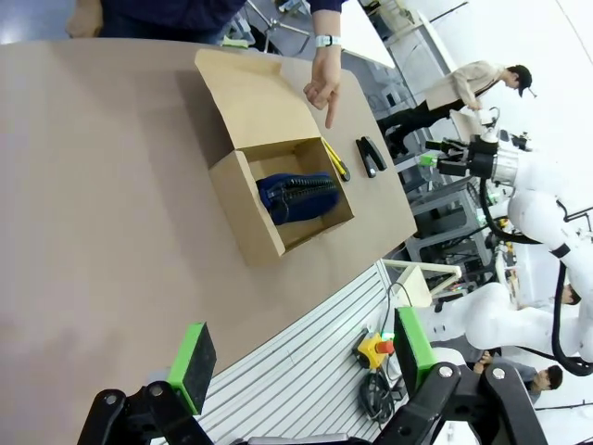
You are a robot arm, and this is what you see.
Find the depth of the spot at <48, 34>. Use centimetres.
106.0 cm
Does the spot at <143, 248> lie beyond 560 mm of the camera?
no
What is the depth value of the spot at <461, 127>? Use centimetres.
226.6 cm
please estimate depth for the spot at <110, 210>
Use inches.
16.6 in
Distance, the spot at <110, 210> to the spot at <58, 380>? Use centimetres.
24.2 cm
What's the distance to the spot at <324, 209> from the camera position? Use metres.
0.681 m
